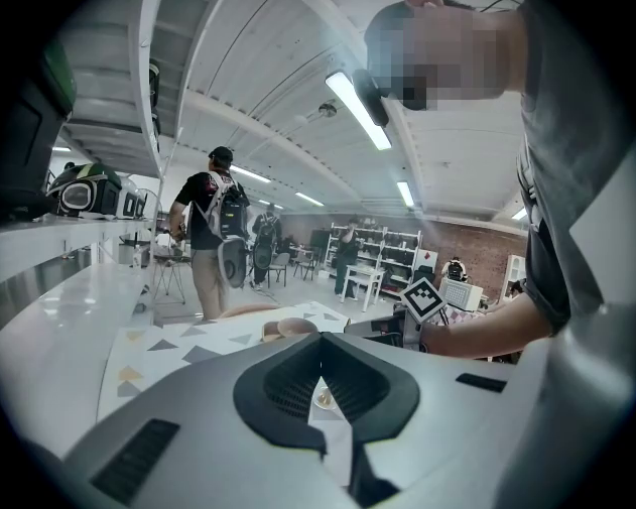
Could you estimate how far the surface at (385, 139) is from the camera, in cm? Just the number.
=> 161.8
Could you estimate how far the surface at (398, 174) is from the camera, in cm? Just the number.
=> 303.6
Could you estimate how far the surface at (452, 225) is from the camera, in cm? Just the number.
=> 327.6
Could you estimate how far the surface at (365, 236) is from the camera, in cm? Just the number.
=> 428.8
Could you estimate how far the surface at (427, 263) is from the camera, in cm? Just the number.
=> 339.6
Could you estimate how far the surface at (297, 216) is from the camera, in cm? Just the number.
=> 526.1
